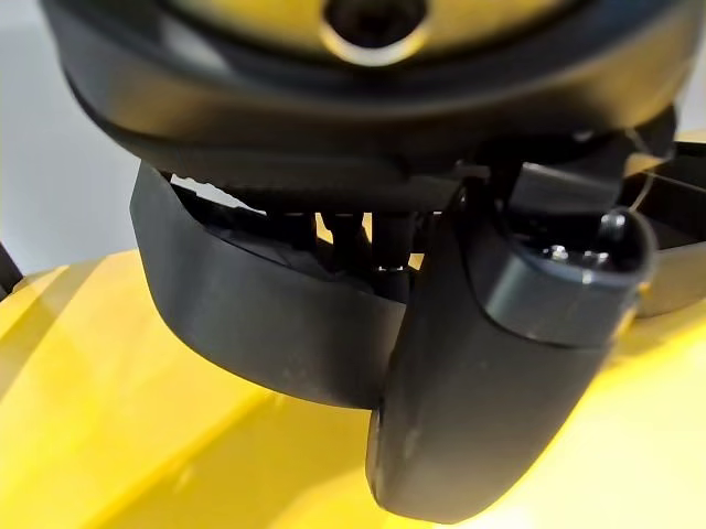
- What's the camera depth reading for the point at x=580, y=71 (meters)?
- About 0.041 m
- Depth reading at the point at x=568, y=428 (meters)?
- About 0.113 m
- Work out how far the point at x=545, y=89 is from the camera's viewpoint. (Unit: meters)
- About 0.044 m
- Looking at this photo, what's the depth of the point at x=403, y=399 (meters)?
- About 0.062 m
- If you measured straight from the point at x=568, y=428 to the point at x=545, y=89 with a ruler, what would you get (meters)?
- About 0.112 m
